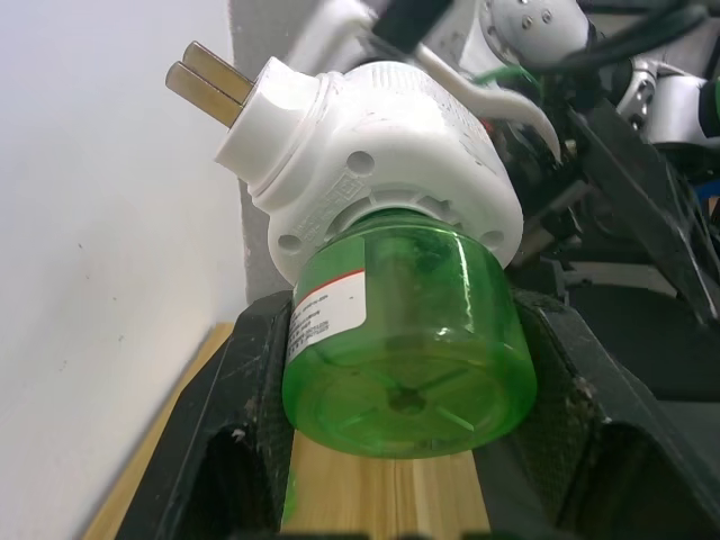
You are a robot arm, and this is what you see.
How far is the spot at 207,410 from where the picture was taken?

0.062 meters

How far is the spot at 466,307 from where the picture was taken?

0.067 meters

How far is the spot at 341,498 from where the picture was taken?

0.346 meters

